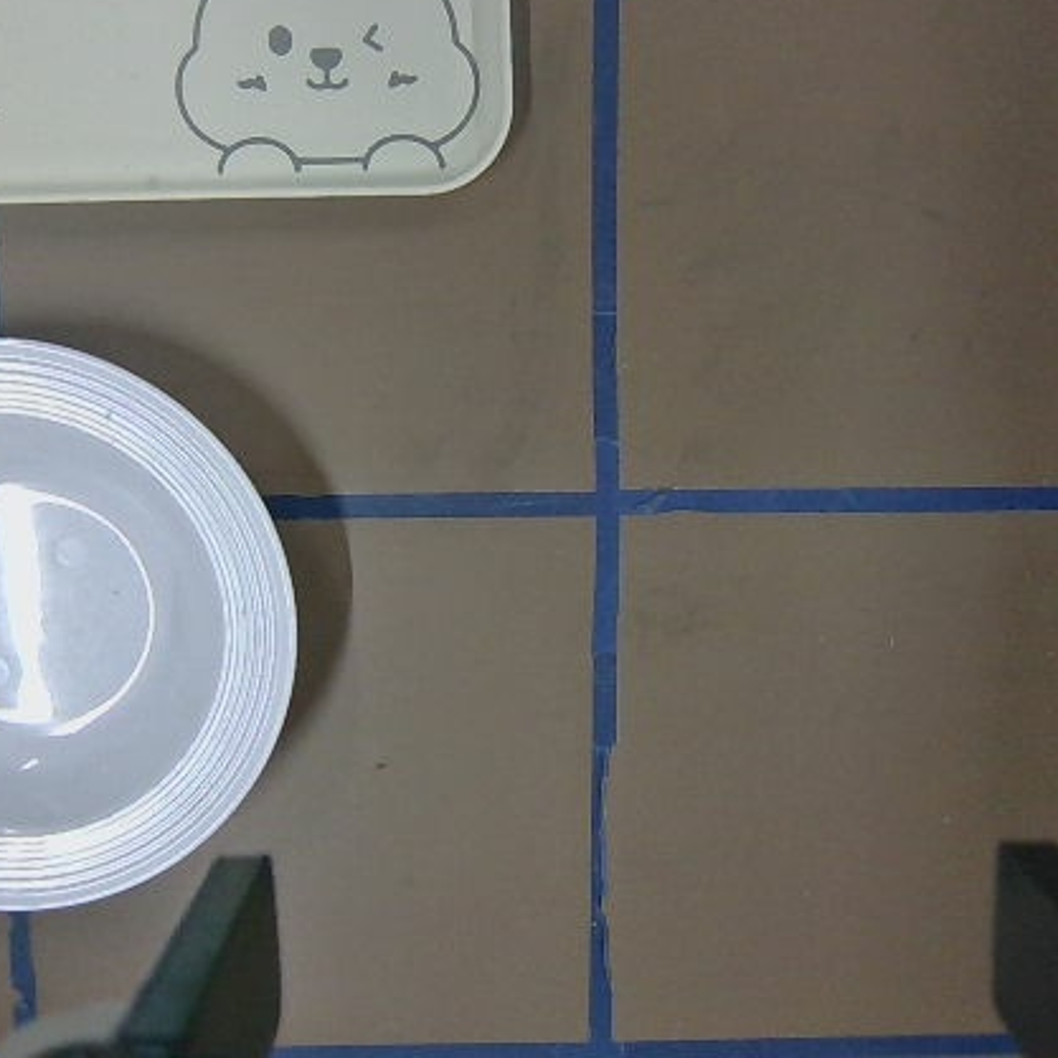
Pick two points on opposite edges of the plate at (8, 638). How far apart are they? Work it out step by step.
True size ≈ 22.4 cm
Opposite edges: (10, 341), (10, 909)
Size in pixels = 909 - 341 = 568 px
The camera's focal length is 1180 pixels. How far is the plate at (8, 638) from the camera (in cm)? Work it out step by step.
Distance = focal length * true size / size in pixels = 1180 * 22.4 / 568 = 46.5 cm
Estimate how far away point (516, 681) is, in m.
0.487
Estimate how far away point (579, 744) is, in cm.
49.1
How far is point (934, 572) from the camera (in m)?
0.484
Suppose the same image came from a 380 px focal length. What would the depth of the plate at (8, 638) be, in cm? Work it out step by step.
Distance = focal length * true size / size in pixels = 380 * 22.4 / 568 = 15.0 cm
